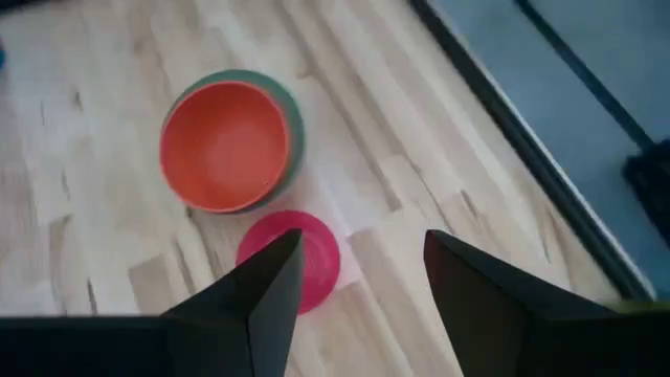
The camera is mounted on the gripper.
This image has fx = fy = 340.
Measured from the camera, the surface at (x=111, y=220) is 44.1 cm away.
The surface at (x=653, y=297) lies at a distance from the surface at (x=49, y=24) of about 94.5 cm.
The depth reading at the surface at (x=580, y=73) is 151.3 cm.
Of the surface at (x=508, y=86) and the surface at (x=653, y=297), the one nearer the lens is the surface at (x=653, y=297).
